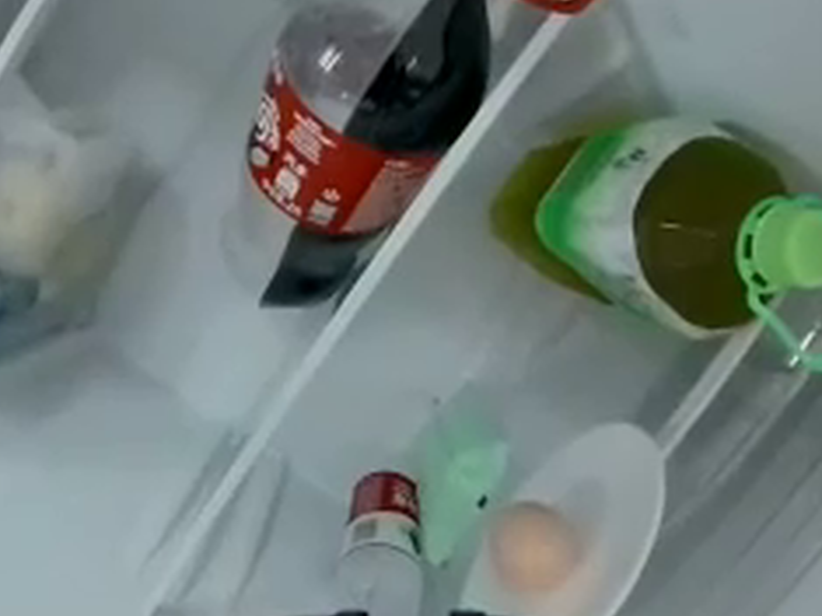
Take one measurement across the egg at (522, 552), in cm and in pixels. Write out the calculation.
Real span ≈ 4.2 cm
Edge pixels: (495, 566), (571, 528)
Span in the image = √((571 - 495)² + (566 - 528)²) = 85 px
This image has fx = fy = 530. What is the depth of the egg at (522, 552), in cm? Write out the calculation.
Depth = focal length · real span / span in the image = 530 · 4.2 / 85 = 26.2 cm
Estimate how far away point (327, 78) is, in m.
0.219
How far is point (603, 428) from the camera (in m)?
0.291
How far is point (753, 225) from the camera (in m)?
0.183
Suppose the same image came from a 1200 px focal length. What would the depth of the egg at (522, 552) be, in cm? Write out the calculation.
Depth = focal length · real span / span in the image = 1200 · 4.2 / 85 = 59.3 cm
